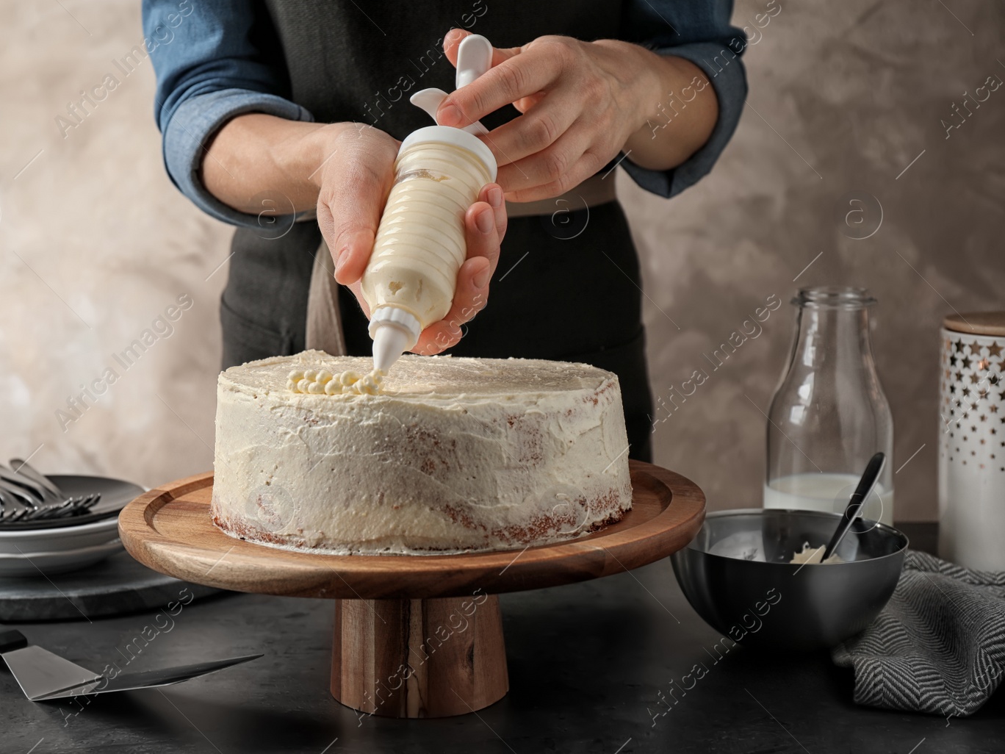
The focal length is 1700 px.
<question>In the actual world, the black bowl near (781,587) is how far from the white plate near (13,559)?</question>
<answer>0.491 metres.</answer>
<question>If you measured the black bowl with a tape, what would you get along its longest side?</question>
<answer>0.132 metres.</answer>
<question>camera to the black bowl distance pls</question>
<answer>0.991 metres.</answer>
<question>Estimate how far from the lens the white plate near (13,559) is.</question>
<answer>1.109 metres.</answer>
